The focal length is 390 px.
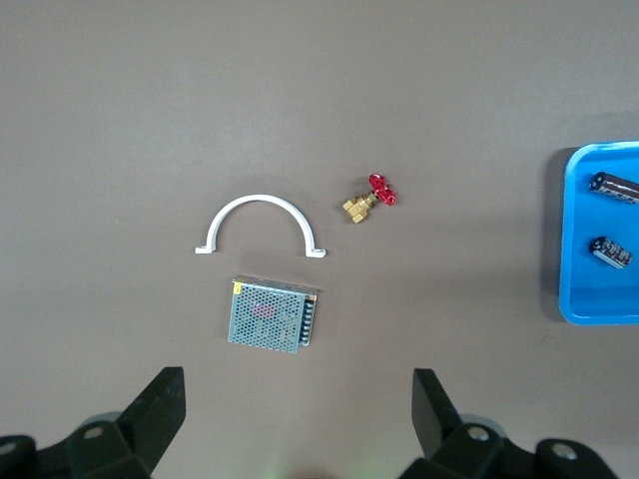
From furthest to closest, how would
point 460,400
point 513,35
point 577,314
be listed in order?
point 460,400, point 577,314, point 513,35

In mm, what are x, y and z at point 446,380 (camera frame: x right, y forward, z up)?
(203, 629, -224)

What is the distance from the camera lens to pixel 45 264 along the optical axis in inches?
25.04

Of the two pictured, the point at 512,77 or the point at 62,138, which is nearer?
the point at 512,77

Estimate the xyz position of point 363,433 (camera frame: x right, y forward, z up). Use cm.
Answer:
(7.0, 65.4, -32.3)

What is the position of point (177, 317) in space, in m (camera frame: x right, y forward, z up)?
(-0.241, 0.639, -0.123)

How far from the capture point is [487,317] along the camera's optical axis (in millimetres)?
607

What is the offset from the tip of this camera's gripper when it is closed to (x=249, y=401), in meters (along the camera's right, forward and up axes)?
(-0.115, 0.493, -0.207)

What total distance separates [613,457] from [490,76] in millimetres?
646

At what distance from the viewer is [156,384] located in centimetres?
13.3

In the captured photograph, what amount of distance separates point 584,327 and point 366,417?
1.233 ft

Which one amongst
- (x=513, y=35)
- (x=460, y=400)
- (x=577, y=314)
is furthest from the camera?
(x=460, y=400)

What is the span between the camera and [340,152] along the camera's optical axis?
1.894 ft

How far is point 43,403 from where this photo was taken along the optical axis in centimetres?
68.1

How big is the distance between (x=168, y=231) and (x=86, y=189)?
0.479 ft

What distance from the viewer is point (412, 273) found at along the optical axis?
602mm

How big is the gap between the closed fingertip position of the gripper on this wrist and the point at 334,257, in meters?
0.444

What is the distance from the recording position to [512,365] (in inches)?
24.35

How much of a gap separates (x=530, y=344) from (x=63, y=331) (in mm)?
775

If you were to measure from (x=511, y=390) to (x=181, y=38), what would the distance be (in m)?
0.750

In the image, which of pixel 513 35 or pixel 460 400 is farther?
pixel 460 400

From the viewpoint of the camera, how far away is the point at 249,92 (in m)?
0.570

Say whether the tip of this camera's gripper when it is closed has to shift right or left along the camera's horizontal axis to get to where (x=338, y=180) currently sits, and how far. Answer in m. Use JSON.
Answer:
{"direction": "right", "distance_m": 0.035}

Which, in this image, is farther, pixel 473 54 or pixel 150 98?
pixel 150 98

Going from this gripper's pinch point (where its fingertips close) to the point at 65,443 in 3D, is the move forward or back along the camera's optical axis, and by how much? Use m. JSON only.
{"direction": "back", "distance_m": 0.061}

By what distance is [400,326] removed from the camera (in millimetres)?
618

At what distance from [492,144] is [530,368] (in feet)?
1.187
